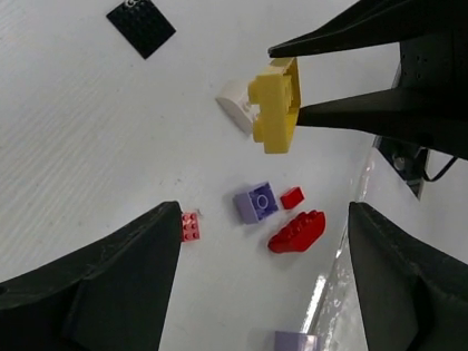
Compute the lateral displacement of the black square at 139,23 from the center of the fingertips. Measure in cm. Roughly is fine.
left: 12 cm
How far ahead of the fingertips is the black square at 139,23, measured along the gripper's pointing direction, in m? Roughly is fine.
approx. 0.26 m
